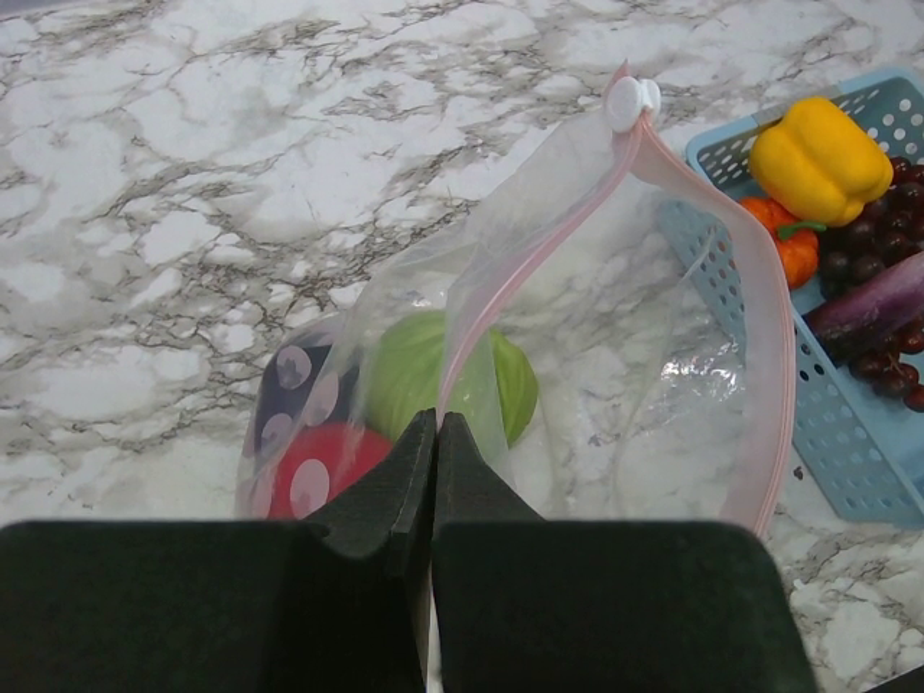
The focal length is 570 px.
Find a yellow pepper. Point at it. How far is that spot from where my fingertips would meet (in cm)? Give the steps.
Where the fingertips would meet: at (441, 425), depth ≈ 14.9 cm
Yellow pepper: at (813, 162), depth ≈ 38.2 cm
Forward = object depth - fingertip depth = 38.2 - 14.9 = 23.3 cm
Right of the fingertips ≈ 24.3 cm
Down from the fingertips ≈ -14.9 cm
Distance = sqrt(forward^2 + right^2 + down^2) = sqrt(23.3^2 + 24.3^2 + (-14.9)^2) = 36.8 cm
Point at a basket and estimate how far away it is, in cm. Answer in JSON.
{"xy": [858, 441], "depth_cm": 35.0}
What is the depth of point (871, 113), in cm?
45.6
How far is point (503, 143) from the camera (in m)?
0.48
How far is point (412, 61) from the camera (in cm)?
50.0
